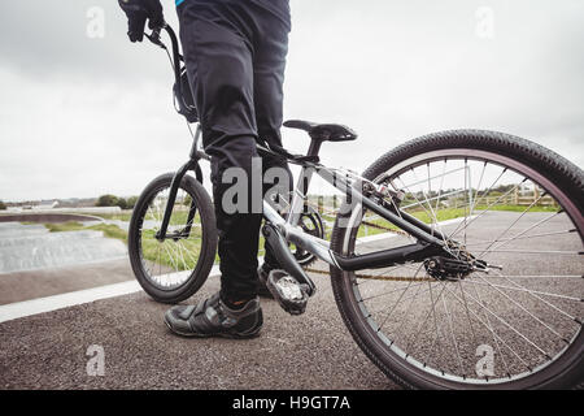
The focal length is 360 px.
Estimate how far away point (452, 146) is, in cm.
80.4
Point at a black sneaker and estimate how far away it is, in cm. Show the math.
Pixel: (216, 319)
Edge pixels: (165, 319), (262, 319)
Apparent size = 262 - 165 = 97 px
Real size ≈ 28.0 cm
Depth = focal length × real size / apparent size = 360 × 28.0 / 97 = 103.9 cm
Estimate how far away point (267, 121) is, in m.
1.15
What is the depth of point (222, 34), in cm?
92.0
